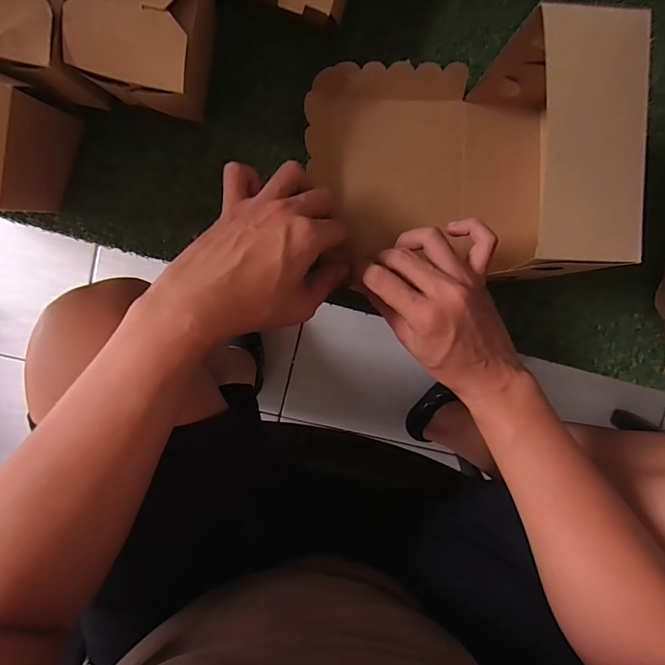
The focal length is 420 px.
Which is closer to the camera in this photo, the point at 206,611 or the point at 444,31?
the point at 206,611

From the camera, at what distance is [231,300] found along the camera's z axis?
0.915 feet

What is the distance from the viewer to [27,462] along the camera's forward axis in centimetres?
25.7

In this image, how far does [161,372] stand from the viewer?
26.5cm

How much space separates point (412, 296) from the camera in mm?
315

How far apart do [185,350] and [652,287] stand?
1.447ft

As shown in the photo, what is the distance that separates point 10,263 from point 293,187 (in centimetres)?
73.1

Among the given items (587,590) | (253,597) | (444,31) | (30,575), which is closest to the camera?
(30,575)

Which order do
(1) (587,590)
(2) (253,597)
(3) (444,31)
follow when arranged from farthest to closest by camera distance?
(3) (444,31) → (2) (253,597) → (1) (587,590)

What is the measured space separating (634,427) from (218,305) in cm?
91.5

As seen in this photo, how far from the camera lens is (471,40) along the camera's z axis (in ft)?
1.27

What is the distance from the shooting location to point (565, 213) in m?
0.27

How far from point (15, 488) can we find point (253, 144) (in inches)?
12.49

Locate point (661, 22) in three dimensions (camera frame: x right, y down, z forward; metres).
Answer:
(0.315, -0.296, 0.402)

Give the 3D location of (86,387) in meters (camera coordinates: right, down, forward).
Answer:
(-0.155, 0.035, 0.265)

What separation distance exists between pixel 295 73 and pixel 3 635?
455 mm

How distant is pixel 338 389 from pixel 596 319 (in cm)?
52.8

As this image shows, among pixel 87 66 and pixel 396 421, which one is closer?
pixel 87 66

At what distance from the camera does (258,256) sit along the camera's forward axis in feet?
0.93

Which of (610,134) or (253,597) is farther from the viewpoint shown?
(253,597)

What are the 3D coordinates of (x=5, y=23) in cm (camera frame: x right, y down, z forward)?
(-21.3, -20.1, 27.9)

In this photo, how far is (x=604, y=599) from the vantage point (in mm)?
293

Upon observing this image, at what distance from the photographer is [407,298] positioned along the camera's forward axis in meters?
0.32
